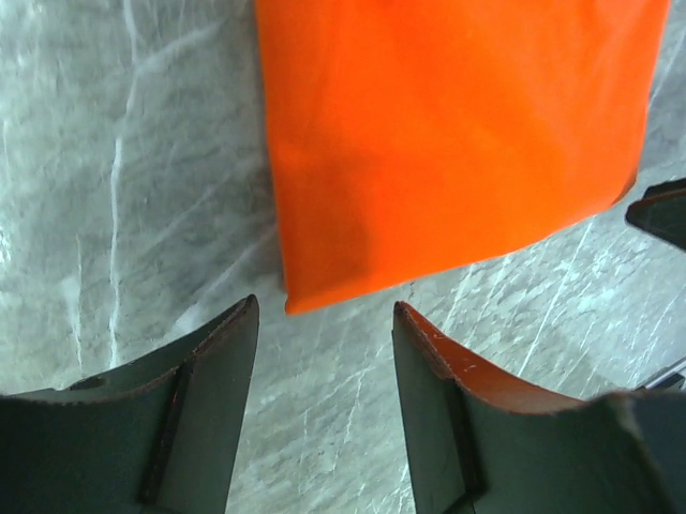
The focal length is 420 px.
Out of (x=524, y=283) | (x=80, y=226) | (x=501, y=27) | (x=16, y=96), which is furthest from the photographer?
(x=524, y=283)

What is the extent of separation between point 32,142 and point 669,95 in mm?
352

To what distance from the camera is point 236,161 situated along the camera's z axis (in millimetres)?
153

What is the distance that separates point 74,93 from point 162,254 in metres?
0.058

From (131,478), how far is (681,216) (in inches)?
10.35

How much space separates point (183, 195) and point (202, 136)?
2.2 cm

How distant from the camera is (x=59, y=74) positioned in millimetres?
118

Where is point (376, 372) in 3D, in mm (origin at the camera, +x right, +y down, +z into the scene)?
(20, 64, 238)

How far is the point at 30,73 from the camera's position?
0.115m

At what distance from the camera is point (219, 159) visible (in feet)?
0.490

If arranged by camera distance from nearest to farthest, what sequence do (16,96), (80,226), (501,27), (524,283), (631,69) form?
(16,96), (80,226), (501,27), (631,69), (524,283)

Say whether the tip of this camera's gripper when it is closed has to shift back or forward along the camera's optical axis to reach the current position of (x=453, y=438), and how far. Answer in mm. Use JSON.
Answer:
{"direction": "back", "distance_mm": 78}

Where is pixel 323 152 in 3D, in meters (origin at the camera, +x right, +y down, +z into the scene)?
(-0.007, -0.039, 0.153)

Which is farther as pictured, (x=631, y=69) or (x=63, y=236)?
(x=631, y=69)

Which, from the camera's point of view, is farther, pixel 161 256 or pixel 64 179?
pixel 161 256

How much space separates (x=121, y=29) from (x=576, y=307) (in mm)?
340

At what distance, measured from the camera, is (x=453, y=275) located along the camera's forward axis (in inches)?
9.37

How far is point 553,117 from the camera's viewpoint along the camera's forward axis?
192 millimetres

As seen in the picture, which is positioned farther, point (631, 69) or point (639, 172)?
point (639, 172)

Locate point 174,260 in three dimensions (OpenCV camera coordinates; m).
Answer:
(-0.062, 0.000, 0.156)

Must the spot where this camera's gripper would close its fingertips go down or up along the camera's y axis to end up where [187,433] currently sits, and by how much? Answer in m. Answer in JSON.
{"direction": "down", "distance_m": 0.017}

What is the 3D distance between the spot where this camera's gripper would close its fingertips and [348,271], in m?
0.032

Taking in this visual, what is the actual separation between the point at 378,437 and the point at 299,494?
58mm

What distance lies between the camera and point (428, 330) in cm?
11.5

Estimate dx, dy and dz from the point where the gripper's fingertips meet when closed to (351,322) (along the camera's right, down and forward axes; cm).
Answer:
(1.1, 1.4, 6.3)

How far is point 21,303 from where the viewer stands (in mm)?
136

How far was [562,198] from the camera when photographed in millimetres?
214
